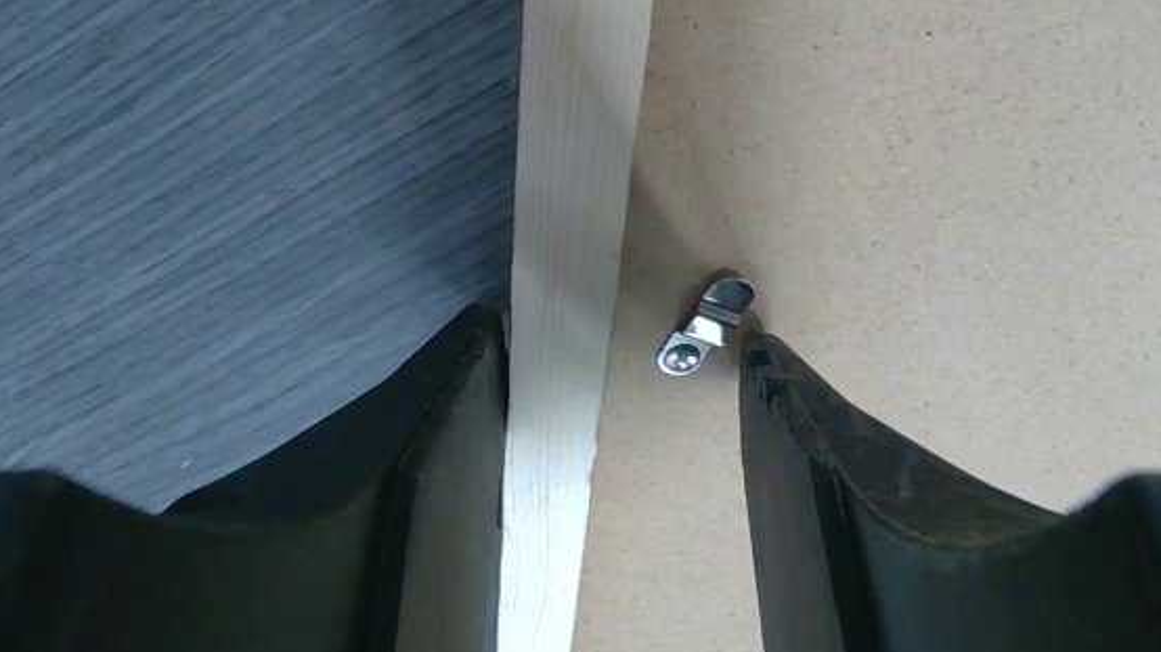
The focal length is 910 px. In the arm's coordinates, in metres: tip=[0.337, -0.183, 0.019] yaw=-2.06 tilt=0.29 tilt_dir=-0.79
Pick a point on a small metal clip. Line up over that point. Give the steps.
Small metal clip: pixel (705, 326)
Where the gripper would land: (627, 321)
Gap right in the image ≈ 0.013 m
Gap up in the image ≈ 0.000 m
Image right, in the arm's axes = (cos(yaw), sin(yaw)) = (cos(-2.06), sin(-2.06)) = (-0.470, -0.883)
Image up, in the arm's axes = (-sin(yaw), cos(yaw)) = (0.883, -0.470)
Move = gap right × image right + gap up × image up = 0.013 × (-0.470, -0.883) + 0.000 × (0.883, -0.470) = (-0.006, -0.011) m
Target = tip + move = (0.337, -0.183) + (-0.006, -0.011) = (0.331, -0.194) m
Distance to move = √((-0.006)² + (-0.011)²) = 0.013 m
Lined up already (within 0.02 m)? 0.013 < 0.02, so yes
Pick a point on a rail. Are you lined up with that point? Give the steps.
Rail: pixel (592, 42)
Where the gripper would land: (627, 321)
Gap right in the image ≈ -0.004 m
Gap up in the image ≈ 0.052 m
Image right, in the arm's axes = (cos(yaw), sin(yaw)) = (cos(-2.06), sin(-2.06)) = (-0.470, -0.883)
Image up, in the arm's axes = (-sin(yaw), cos(yaw)) = (0.883, -0.470)
Move = gap right × image right + gap up × image up = -0.004 × (-0.470, -0.883) + 0.052 × (0.883, -0.470) = (0.048, -0.021) m
Target = tip + move = (0.337, -0.183) + (0.048, -0.021) = (0.385, -0.204) m
Distance to move = √(0.048² + (-0.021)²) = 0.052 m
Lined up (within 0.02 m)? 0.052 ≥ 0.02, so no
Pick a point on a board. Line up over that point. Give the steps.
Board: pixel (1103, 42)
Where the gripper would land: (627, 321)
Gap right in the image ≈ 0.069 m
Gap up in the image ≈ 0.050 m
Image right, in the arm's axes = (cos(yaw), sin(yaw)) = (cos(-2.06), sin(-2.06)) = (-0.470, -0.883)
Image up, in the arm's axes = (-sin(yaw), cos(yaw)) = (0.883, -0.470)
Move = gap right × image right + gap up × image up = 0.069 × (-0.470, -0.883) + 0.050 × (0.883, -0.470) = (0.012, -0.084) m
Target = tip + move = (0.337, -0.183) + (0.012, -0.084) = (0.349, -0.267) m
Distance to move = √(0.012² + (-0.084)²) = 0.085 m
Lined up already (within 0.02 m)? 0.085 ≥ 0.02, so no
